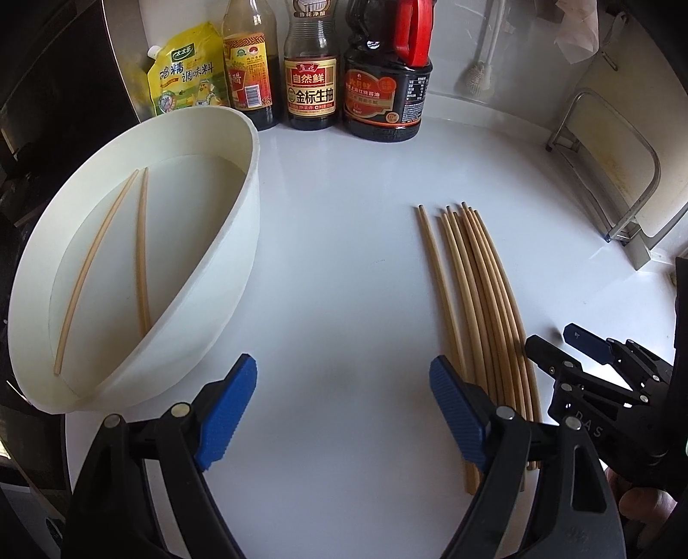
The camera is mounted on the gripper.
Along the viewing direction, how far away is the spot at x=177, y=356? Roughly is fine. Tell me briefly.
Looks like 11 centimetres.
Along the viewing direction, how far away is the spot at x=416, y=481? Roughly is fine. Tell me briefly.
Looks like 13 centimetres.
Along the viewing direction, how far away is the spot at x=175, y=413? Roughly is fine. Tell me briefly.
Looks like 7 centimetres.
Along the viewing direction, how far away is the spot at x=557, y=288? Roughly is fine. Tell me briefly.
Looks like 19 centimetres.
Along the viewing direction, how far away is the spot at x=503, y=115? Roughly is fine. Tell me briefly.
Looks like 30 centimetres.
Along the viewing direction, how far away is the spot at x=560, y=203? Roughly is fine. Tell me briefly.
Looks like 26 centimetres.
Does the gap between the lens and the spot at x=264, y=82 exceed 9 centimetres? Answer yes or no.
yes
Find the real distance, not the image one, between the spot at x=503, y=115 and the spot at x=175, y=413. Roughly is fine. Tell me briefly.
roughly 50 centimetres
